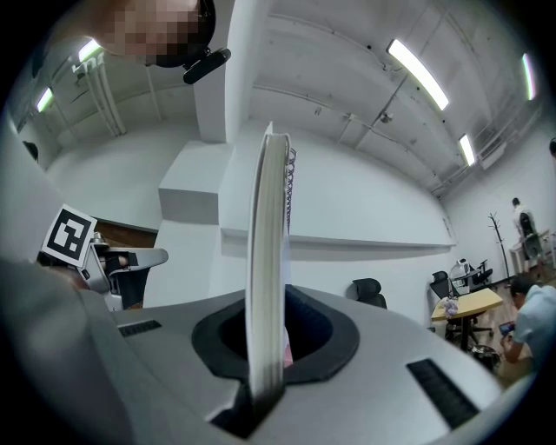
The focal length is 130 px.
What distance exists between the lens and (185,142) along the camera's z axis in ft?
3.67

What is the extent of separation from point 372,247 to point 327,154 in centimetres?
124.0

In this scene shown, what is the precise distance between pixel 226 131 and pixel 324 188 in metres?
0.98

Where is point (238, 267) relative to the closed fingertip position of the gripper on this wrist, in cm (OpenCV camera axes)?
(-28.2, 27.1, 76.9)

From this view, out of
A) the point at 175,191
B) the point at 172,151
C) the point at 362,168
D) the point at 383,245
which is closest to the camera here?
the point at 175,191

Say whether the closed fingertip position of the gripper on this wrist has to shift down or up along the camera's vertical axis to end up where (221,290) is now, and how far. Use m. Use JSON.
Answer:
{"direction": "down", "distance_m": 0.411}

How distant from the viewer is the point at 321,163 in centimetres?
137.7

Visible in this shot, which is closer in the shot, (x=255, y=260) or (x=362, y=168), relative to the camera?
(x=255, y=260)

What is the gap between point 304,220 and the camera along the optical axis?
38.60 inches

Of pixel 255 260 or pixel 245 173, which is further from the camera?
pixel 245 173

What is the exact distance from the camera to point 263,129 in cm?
144.7

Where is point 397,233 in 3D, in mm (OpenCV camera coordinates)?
(1377, 139, 1220)

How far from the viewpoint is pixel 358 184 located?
1385 millimetres

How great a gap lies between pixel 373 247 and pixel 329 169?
3.276ft

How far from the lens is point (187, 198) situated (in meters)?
0.69

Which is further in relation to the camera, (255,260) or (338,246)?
(338,246)

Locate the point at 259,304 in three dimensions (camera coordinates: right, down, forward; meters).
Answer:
(-0.011, 0.047, 0.067)

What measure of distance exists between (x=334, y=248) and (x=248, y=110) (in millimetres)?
1973

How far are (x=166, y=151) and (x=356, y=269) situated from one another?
7.353 feet

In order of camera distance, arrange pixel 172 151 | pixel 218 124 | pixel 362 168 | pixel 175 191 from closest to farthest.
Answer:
pixel 175 191
pixel 218 124
pixel 172 151
pixel 362 168

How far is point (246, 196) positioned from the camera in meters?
0.95

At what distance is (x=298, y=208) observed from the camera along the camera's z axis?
101.6 centimetres

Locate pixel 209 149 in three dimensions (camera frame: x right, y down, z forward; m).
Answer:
(-0.532, -0.547, 0.860)

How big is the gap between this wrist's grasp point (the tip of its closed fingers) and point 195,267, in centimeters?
73.7

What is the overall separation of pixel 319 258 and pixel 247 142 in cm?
136.0

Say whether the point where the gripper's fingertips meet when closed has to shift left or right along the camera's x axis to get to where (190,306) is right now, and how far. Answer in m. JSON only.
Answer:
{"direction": "left", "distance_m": 0.045}

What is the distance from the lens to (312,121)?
1561 mm
